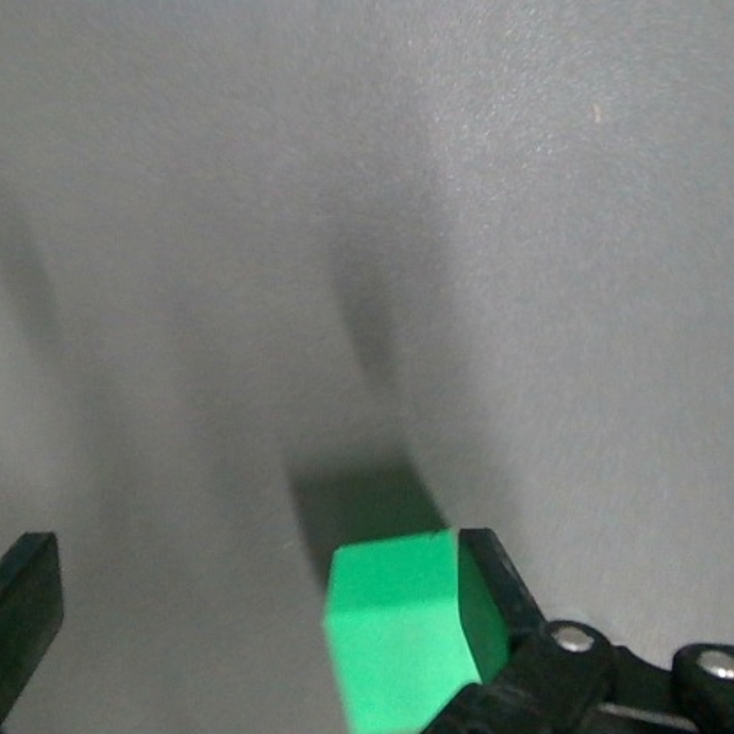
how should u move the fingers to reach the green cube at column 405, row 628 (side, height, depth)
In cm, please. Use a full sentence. For the jaws to reach the green cube at column 405, row 628, they need to travel 3.5 centimetres right, 1.4 centimetres down and 0.1 centimetres forward.
